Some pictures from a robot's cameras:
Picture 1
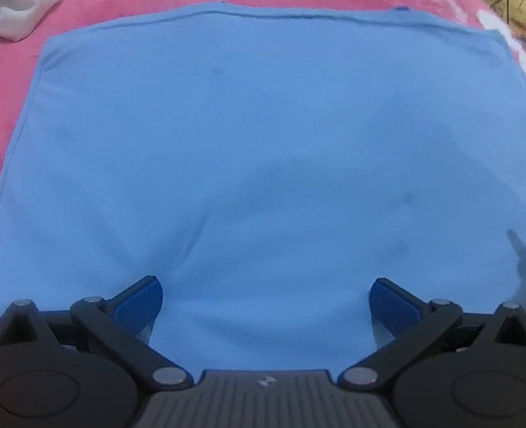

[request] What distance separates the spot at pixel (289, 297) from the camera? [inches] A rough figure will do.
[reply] 6 inches
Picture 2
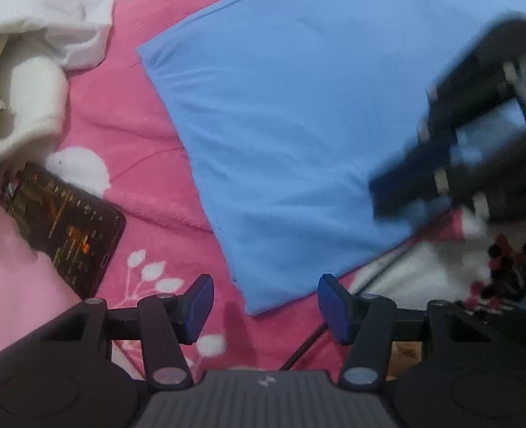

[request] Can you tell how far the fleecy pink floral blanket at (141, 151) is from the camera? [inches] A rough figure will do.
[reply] 10 inches
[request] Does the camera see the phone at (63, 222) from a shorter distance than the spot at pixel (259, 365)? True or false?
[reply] False
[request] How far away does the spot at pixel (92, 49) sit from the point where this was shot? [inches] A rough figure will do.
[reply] 12 inches
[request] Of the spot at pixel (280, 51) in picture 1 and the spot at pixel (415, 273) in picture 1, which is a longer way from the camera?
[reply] The spot at pixel (280, 51) in picture 1
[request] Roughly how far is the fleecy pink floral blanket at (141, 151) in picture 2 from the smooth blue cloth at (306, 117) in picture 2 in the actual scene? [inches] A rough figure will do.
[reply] 5 inches
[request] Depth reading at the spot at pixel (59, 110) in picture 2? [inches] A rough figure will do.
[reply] 10 inches
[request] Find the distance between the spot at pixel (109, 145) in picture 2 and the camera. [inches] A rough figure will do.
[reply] 10 inches
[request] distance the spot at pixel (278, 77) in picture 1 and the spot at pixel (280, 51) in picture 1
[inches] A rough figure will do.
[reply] 1 inch
